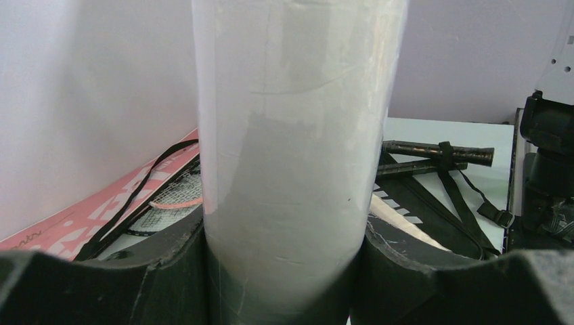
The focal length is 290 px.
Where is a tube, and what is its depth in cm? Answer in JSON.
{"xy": [296, 57], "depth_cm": 6.1}
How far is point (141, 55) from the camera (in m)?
0.69
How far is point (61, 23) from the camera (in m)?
0.56
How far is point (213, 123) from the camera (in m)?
0.07
